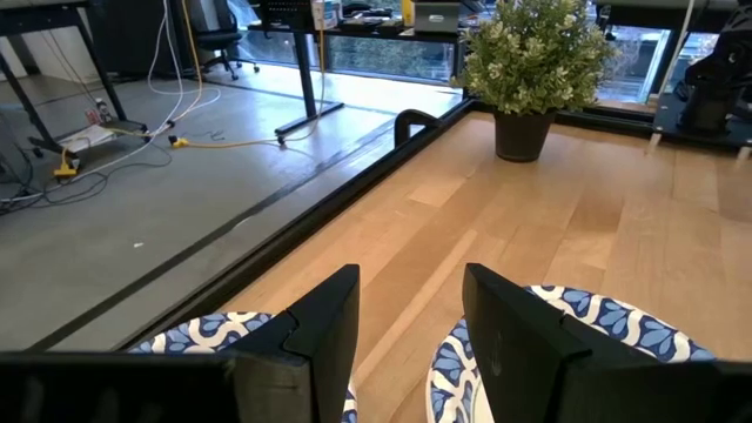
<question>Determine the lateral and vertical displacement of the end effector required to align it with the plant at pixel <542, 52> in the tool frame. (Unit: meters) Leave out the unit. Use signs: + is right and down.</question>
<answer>0.182, -0.084</answer>
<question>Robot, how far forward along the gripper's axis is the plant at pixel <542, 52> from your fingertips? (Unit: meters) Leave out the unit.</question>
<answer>0.392</answer>
